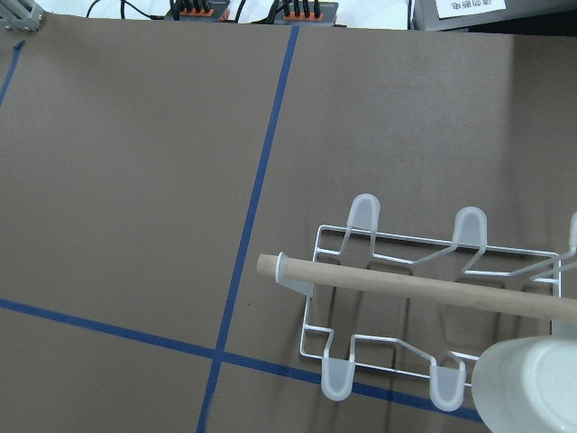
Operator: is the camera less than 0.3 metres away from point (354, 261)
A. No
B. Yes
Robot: A. No
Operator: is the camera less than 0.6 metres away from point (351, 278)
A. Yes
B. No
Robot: A. Yes
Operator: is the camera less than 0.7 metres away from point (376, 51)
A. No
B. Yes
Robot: B. Yes
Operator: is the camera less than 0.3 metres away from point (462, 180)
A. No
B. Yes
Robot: A. No
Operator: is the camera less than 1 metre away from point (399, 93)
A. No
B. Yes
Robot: B. Yes
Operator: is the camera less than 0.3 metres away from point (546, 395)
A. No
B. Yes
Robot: B. Yes
